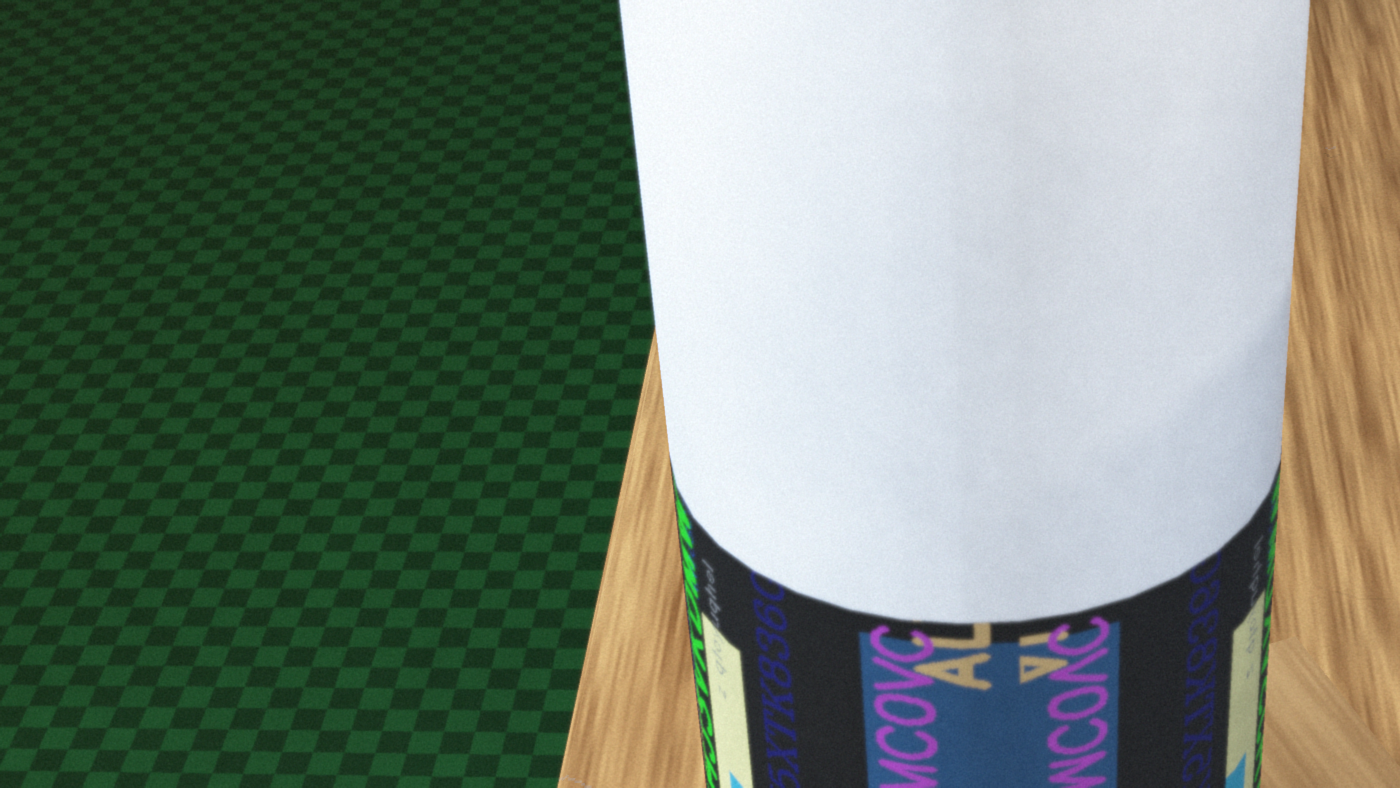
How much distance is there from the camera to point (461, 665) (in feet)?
5.681

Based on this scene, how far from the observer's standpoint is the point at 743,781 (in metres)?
0.369

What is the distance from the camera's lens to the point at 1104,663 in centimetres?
33.3

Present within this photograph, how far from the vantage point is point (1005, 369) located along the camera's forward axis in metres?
0.303

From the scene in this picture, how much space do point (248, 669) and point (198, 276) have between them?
0.546m

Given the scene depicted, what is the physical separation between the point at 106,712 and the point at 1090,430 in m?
1.500

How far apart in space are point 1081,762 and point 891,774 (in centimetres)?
2.6

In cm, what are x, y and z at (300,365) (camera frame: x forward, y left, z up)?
(205.9, 33.0, 2.4)

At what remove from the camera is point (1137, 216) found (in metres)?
0.294

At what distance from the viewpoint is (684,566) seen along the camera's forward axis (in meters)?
0.366

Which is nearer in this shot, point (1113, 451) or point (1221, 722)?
point (1113, 451)

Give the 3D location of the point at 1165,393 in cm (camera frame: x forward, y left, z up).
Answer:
(31.2, -5.8, 0.0)

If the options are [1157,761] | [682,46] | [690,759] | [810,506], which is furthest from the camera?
[690,759]

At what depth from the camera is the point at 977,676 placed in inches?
13.04

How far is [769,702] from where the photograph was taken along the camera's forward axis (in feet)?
1.154

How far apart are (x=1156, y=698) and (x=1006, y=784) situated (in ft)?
0.078

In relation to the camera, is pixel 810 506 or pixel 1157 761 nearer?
pixel 810 506

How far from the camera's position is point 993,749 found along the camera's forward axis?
1.111 ft

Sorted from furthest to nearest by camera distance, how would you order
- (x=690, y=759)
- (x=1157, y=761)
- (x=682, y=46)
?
(x=690, y=759) > (x=1157, y=761) > (x=682, y=46)

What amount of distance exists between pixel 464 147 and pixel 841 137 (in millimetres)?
2076

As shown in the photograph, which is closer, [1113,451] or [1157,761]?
[1113,451]

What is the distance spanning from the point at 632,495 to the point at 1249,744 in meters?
0.264

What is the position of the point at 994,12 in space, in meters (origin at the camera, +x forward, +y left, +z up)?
(0.280, -0.033, 0.043)
